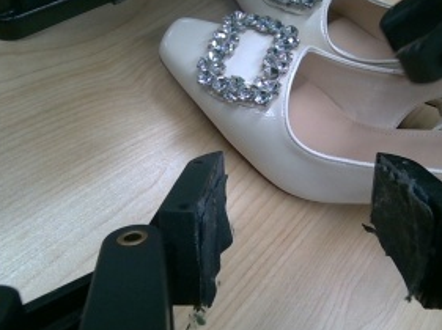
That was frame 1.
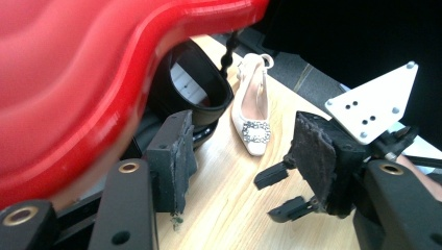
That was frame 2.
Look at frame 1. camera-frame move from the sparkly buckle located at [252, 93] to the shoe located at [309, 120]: 3 centimetres right, 0 centimetres down and 5 centimetres forward
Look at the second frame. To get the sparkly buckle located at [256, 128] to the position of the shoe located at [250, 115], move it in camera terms 1 centimetre left, 3 centimetres up and 4 centimetres forward.
